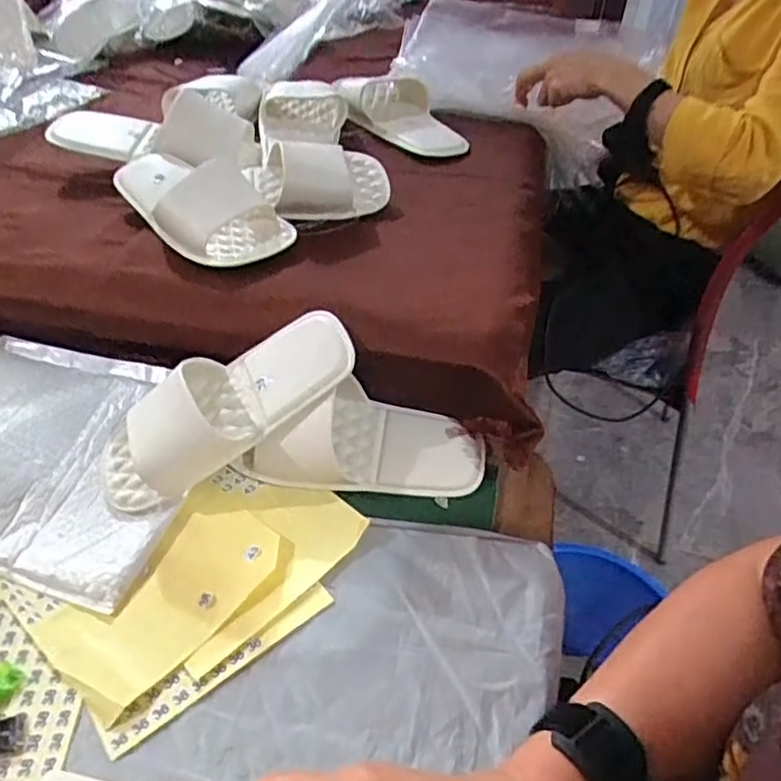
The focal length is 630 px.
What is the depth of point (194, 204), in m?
0.615
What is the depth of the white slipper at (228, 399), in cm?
52.0
